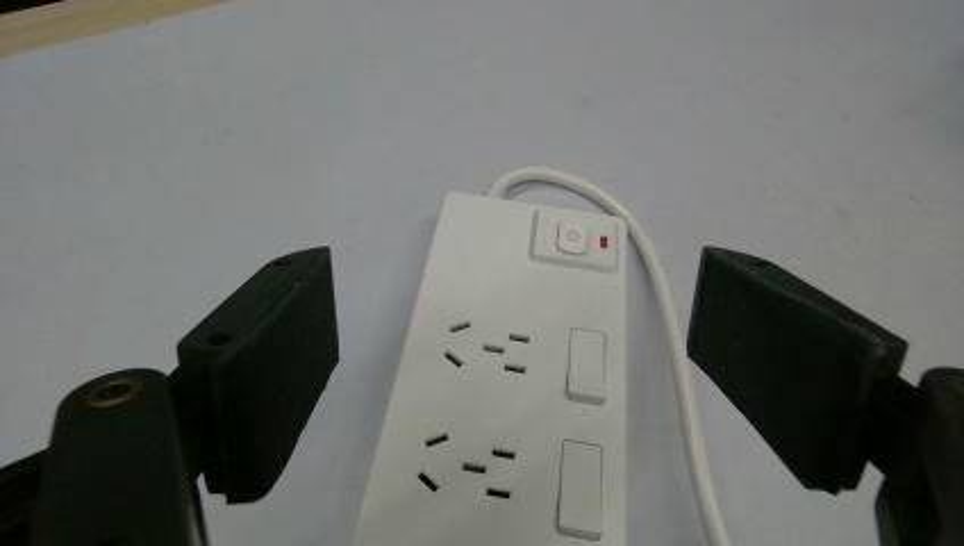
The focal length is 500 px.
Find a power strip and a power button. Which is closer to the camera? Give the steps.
Power strip: at (501, 467), depth: about 16.6 cm
Power button: at (574, 230), depth: about 22.1 cm
Comparison: 16.6 < 22.1
Answer: power strip
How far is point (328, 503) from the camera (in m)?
0.181
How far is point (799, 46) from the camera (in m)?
0.358
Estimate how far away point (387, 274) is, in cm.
23.7
